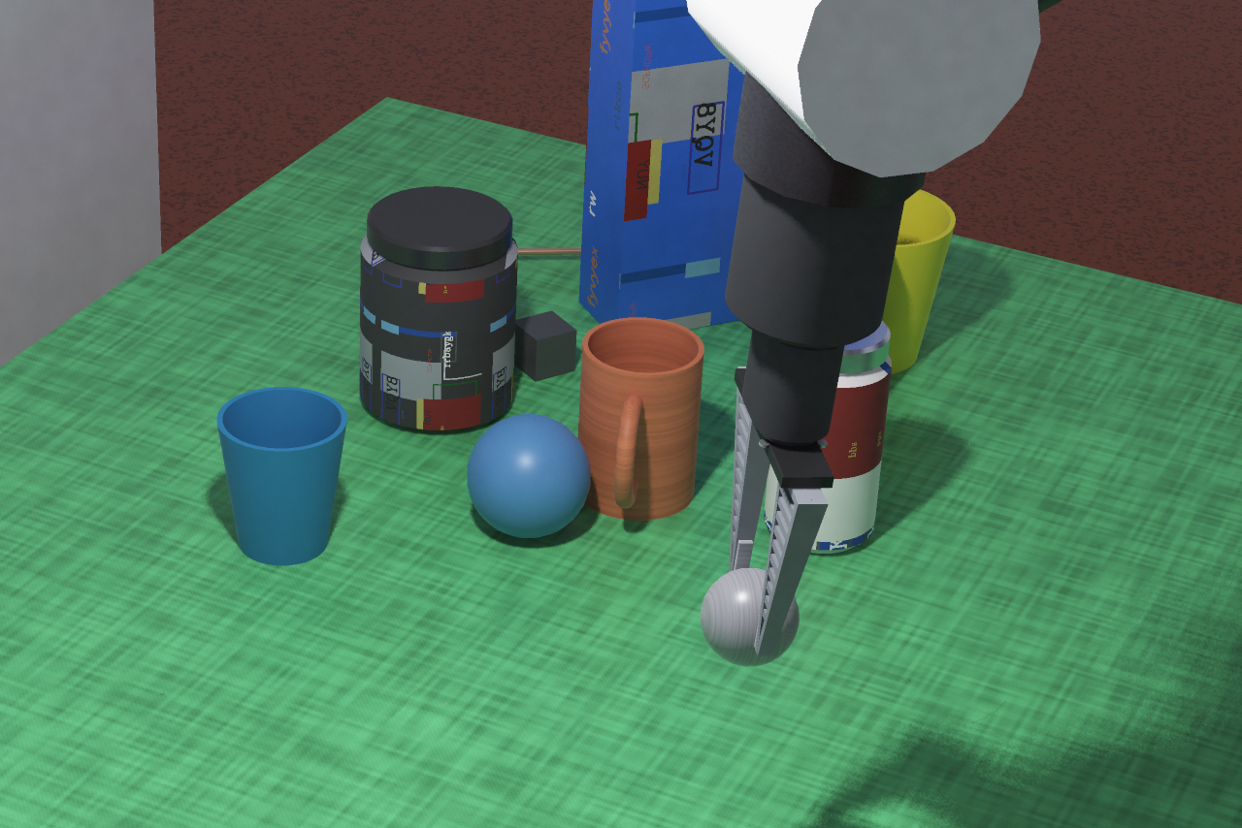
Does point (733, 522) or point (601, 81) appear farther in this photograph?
point (601, 81)

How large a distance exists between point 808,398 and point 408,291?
487 mm

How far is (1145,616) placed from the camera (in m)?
1.55

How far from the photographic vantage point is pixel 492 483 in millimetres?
1554

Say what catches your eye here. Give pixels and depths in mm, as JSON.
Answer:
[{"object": "ball", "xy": [740, 618], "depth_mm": 1253}]

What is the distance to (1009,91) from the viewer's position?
3.633ft

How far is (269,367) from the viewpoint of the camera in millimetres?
1740

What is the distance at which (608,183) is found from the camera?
69.19 inches

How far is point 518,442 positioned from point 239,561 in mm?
161

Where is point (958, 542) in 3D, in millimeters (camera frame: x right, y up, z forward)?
(184, -70, 1608)

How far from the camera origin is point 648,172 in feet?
5.70

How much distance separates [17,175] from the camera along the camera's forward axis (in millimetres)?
2056

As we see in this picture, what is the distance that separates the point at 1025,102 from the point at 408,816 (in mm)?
3223

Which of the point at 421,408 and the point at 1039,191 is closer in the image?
the point at 421,408

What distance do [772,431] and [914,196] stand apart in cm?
60.9

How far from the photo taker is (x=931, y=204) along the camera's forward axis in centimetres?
177.3

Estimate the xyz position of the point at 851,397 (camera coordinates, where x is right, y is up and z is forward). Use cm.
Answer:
(12.0, 0.9, 153.7)

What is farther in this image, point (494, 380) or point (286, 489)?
point (494, 380)
